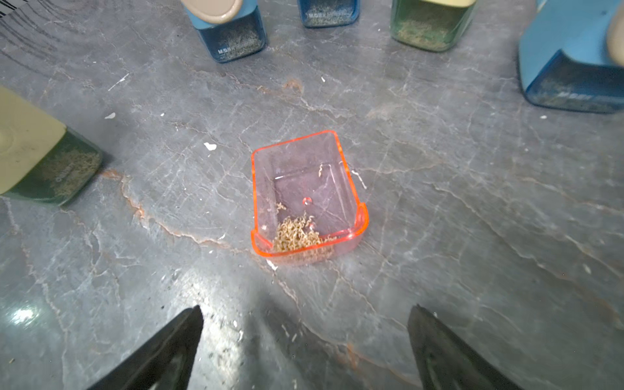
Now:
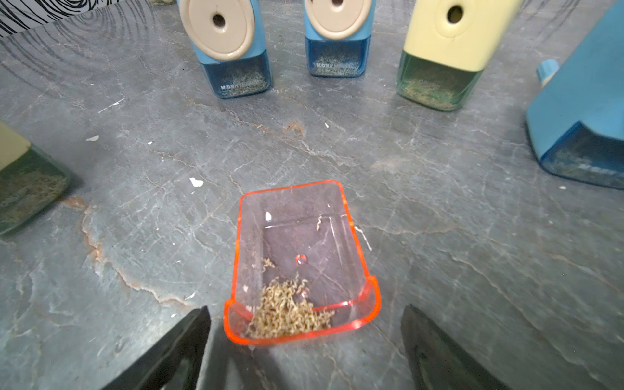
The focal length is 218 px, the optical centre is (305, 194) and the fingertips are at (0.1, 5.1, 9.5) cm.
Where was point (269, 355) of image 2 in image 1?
[288, 272]
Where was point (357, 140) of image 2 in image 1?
[352, 91]
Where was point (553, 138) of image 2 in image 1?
[537, 69]
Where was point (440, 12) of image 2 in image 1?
out of view
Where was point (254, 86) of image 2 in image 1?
[250, 46]
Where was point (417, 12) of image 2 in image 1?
out of view
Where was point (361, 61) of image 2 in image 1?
[354, 6]
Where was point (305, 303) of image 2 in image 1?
[312, 232]
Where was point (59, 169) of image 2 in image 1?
[91, 146]
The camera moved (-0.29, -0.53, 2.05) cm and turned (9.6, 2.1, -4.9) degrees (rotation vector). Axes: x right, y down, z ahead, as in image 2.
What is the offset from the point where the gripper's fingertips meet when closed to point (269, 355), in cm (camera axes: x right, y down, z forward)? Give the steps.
Match in image 1: (288, 272)
Lens distortion: small
With the camera's turn undone = (288, 272) rotated by (-9.6, -2.1, 4.9) degrees = (269, 314)
Shift in y = 314 - 355 = -41 px
Pixels from centre = 314 - 194 = 120 px
Depth = (focal length * move down - pixels from centre * move ahead) / shift = (218 * (-0.53) - 120 * 2.05) / (-41) = (-115.54 - 246) / (-41) = -361.54 / (-41) = 8.8 cm
Right of the camera ≈ -1.4 cm
Down from the camera ≈ 6.1 cm
From the fingertips = (right, down, depth) - fingertips = (-1.4, 6.1, 8.8) - (0.1, 5.1, 9.5) = (-1.5, 1.0, -0.7) cm
If I closed now, would that point be between the fingertips? yes
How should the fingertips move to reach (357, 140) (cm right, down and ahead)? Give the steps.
Match in image 1: (352, 91)
Lens distortion: small
With the camera's turn undone = (352, 91) rotated by (-9.6, -2.1, 4.9) degrees = (348, 137)
Shift in x = 348 - 357 = -9 px, too small to triangulate
Depth by eye ≈ 16.2 cm
Right of the camera ≈ 3.8 cm
Down from the camera ≈ -3.7 cm
From the fingertips = (right, down, depth) - fingertips = (3.8, -3.7, 16.2) - (0.1, 5.1, 9.5) = (3.7, -8.8, 6.7) cm
If I closed now, would that point be between the fingertips? no
